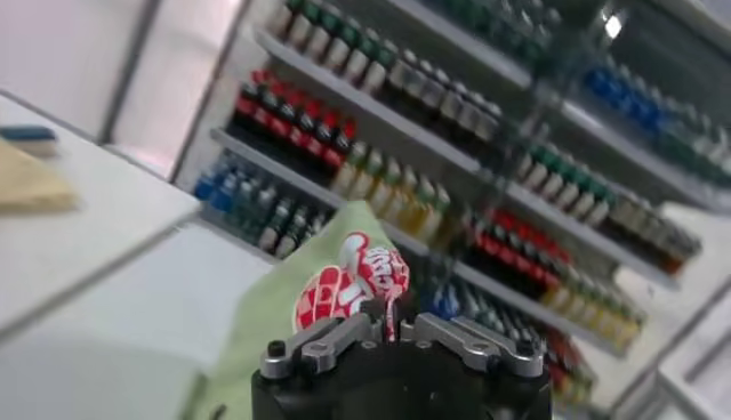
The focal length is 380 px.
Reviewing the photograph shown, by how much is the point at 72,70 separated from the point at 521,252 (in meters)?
2.160

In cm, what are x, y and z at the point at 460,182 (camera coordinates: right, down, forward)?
(34.6, -11.9, 141.9)

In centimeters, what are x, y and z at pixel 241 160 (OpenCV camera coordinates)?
(-53.3, -22.2, 156.5)

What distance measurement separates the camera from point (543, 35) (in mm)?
1278

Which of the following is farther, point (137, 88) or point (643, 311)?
point (137, 88)

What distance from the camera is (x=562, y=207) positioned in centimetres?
144.5

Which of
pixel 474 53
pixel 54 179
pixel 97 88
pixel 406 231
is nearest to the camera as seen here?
pixel 54 179

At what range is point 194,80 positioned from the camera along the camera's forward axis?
1.925m

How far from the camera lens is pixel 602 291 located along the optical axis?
4.905 feet

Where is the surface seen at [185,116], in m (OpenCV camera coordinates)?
(-0.971, -0.511, 1.972)

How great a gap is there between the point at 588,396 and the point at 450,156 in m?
1.208

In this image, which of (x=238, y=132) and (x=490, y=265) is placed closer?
(x=238, y=132)

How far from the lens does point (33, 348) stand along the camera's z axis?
0.989ft

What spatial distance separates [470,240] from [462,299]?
0.425 meters

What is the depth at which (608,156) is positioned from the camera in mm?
1574

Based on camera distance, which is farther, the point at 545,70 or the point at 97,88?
the point at 97,88

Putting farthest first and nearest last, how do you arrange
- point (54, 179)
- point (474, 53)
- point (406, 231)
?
point (406, 231) > point (474, 53) > point (54, 179)

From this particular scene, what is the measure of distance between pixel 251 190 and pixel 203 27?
1042mm

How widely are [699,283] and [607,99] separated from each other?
97.1 cm

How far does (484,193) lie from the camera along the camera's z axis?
4.183 feet

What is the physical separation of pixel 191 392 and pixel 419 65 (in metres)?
1.210

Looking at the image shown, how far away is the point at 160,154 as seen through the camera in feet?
6.651

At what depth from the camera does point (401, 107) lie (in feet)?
4.370
